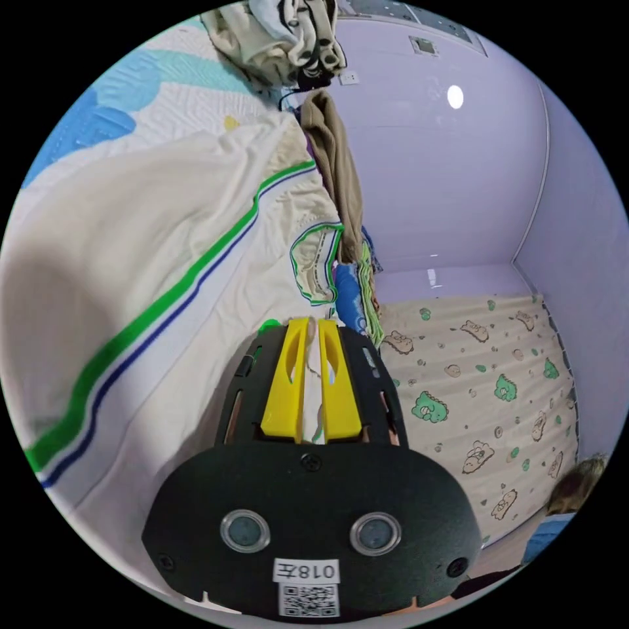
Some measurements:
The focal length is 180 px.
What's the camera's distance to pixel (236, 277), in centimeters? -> Depth: 16.5 centimeters.
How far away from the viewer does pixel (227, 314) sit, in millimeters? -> Roughly 148 millimeters from the viewpoint.
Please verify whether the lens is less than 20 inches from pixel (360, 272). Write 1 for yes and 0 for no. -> 0
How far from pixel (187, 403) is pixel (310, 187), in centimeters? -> They're about 30.9 centimeters apart.
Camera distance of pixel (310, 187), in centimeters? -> Looks like 24.4 centimeters.
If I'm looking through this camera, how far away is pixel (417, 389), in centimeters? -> About 118.3 centimeters.
